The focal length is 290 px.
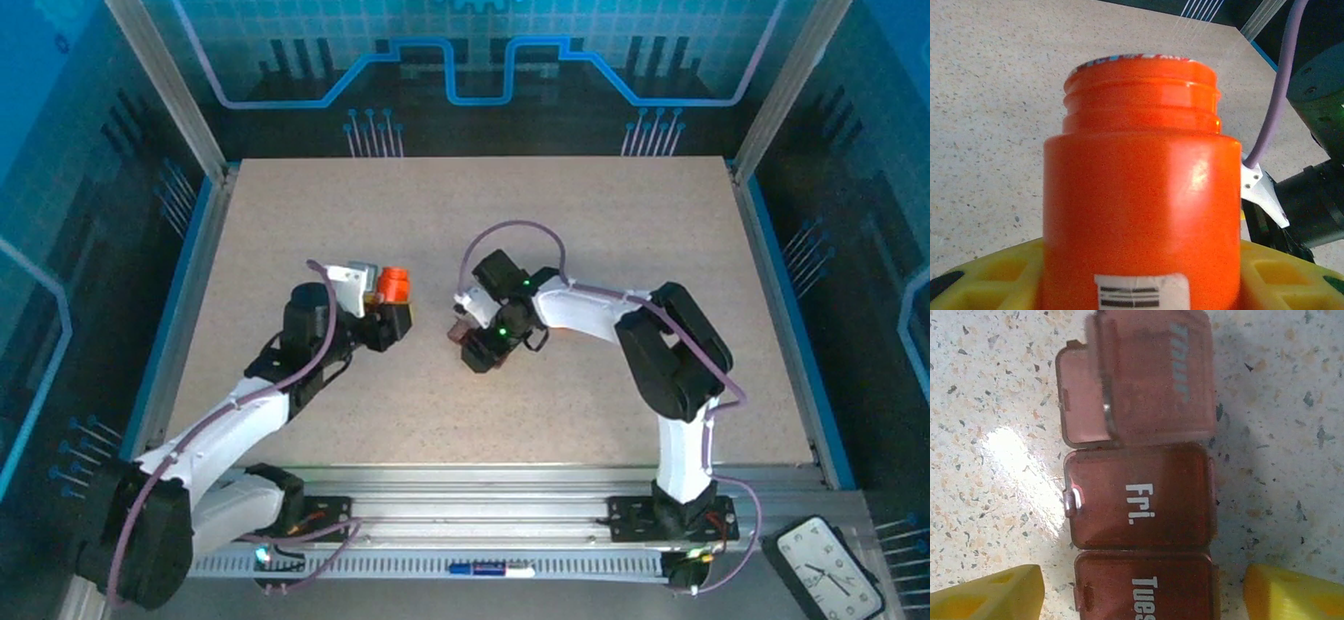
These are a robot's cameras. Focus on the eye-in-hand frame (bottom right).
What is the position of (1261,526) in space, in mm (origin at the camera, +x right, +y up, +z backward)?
(40, -20, -92)

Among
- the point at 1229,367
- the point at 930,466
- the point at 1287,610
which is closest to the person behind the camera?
the point at 1287,610

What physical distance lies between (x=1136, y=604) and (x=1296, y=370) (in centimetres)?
8.2

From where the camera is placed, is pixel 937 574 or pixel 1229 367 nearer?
pixel 1229 367

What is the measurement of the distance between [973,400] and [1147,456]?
75mm

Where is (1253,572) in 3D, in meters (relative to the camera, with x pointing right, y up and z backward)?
(0.035, -0.032, -0.085)

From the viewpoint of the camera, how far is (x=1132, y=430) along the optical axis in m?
0.063

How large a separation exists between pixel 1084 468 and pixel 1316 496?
71 millimetres

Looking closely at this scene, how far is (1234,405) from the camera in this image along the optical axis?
9.0 centimetres

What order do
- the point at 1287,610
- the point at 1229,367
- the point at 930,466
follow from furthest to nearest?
the point at 930,466 → the point at 1229,367 → the point at 1287,610

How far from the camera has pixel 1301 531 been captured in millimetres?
90

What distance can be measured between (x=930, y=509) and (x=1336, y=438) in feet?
0.488

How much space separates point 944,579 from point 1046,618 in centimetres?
4.7

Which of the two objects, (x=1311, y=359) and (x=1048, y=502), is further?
(x=1048, y=502)

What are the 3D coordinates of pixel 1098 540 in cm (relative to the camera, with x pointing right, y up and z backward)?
(-1.1, -2.1, -7.9)

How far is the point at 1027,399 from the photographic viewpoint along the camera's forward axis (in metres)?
0.103

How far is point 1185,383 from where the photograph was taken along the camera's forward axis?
63 mm

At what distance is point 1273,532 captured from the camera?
91 millimetres

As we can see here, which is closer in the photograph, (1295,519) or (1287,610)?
(1287,610)

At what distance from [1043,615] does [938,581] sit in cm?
4.8

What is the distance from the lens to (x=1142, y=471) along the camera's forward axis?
74 millimetres

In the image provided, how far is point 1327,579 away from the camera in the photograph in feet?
0.294

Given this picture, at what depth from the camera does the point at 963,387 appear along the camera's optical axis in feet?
0.353
